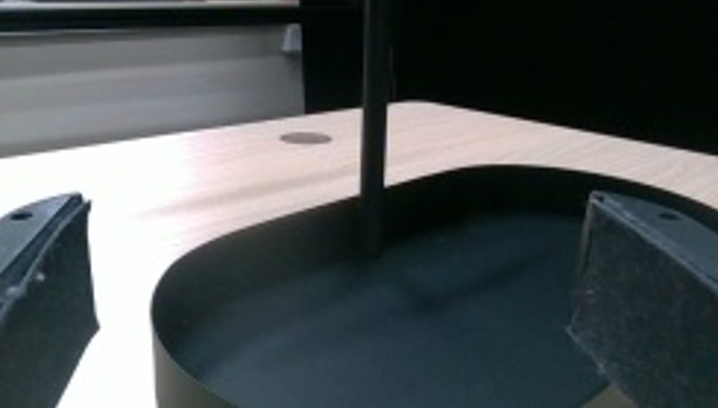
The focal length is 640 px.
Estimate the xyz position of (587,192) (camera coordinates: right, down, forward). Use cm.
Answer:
(13.2, -0.7, 39.7)

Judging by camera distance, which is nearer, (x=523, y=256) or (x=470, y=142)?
(x=523, y=256)

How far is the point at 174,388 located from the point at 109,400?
47 mm

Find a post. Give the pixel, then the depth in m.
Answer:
(373, 57), 0.299 m

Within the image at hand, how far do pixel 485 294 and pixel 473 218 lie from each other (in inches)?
3.73

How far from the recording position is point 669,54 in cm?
97.2

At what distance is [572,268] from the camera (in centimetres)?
33.4

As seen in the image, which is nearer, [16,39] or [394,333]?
[394,333]

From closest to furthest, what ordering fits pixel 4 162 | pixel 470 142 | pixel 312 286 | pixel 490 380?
pixel 490 380
pixel 312 286
pixel 4 162
pixel 470 142

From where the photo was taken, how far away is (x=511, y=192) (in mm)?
401

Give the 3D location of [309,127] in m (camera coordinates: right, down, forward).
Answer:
(-0.051, -0.076, 0.634)

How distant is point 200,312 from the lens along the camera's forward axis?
257mm

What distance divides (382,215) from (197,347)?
0.121m

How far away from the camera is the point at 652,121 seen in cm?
100.6

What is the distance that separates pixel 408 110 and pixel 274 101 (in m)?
1.028

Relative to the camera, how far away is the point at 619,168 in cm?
53.4

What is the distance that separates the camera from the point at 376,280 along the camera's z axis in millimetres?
308

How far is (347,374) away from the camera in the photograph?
236 millimetres
